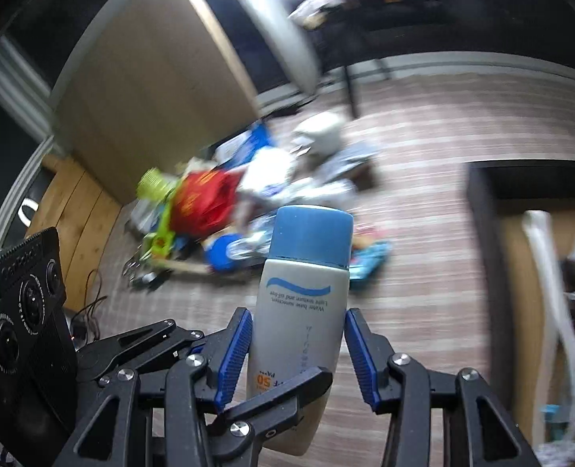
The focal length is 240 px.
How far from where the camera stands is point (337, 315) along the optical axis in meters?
0.107

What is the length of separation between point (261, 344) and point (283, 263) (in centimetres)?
4.0

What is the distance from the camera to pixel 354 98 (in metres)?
0.319

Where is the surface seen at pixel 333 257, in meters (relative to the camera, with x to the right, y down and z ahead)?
(0.021, 0.011, 0.111)

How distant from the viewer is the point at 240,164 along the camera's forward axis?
37.5cm

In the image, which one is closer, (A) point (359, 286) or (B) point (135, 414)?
(B) point (135, 414)

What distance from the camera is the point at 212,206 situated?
12.19 inches

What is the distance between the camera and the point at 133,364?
0.309ft

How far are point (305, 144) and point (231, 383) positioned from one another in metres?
0.275

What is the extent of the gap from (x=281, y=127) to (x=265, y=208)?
0.626ft

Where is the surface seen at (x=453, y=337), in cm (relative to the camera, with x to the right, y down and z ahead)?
(13.4, 8.1, 15.0)

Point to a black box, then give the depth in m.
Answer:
(479, 223), 0.165 m

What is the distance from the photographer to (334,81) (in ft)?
1.372

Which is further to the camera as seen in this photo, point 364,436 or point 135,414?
point 364,436

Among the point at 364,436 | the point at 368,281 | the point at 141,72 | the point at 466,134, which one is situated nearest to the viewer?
the point at 364,436

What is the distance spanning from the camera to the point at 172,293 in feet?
1.069

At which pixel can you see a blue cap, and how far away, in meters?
(312, 233), 0.112 meters

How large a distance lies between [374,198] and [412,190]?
0.143 feet

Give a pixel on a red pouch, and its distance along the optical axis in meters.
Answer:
[205,204], 0.308 meters

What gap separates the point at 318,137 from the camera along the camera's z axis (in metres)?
0.284
